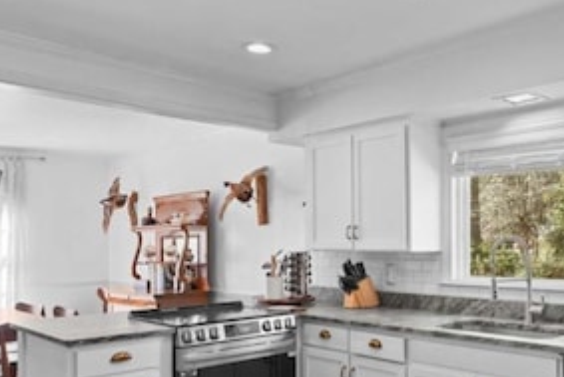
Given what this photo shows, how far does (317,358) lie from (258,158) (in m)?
2.21

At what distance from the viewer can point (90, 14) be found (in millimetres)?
3235

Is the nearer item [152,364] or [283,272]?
[152,364]

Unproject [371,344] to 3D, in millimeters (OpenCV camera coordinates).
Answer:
(498, 864, 3344)

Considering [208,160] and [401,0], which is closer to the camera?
[401,0]

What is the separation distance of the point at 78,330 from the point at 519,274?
2378mm

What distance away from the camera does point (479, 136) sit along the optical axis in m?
3.60

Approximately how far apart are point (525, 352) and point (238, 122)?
2.61 m

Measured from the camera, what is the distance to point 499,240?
10.5 ft

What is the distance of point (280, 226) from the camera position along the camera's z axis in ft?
16.9

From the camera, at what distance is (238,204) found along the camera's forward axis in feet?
18.7

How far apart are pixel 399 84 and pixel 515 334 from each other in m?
1.61

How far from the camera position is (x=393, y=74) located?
3.71 m

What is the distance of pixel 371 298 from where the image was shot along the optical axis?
4039 millimetres

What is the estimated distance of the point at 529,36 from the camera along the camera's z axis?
2926 mm

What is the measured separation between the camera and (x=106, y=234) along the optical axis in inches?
319

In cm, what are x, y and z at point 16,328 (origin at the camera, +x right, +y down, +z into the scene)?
(-135, 75, 355)

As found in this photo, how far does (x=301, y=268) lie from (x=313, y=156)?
0.85 metres

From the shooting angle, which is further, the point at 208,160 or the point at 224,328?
the point at 208,160

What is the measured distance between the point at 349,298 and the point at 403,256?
0.45 metres

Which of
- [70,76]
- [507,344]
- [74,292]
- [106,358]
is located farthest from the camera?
[74,292]

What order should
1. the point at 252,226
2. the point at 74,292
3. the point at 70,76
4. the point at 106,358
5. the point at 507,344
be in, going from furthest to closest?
1. the point at 74,292
2. the point at 252,226
3. the point at 70,76
4. the point at 106,358
5. the point at 507,344

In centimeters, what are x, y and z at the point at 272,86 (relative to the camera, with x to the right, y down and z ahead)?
(-3, -68, 441)
